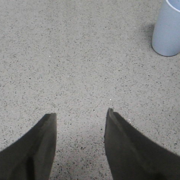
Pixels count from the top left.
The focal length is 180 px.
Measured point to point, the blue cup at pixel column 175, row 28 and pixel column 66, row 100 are 8.3 inches apart.
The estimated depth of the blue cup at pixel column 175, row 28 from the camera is 11.6 inches.
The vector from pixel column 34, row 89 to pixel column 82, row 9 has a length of 9.1 inches.
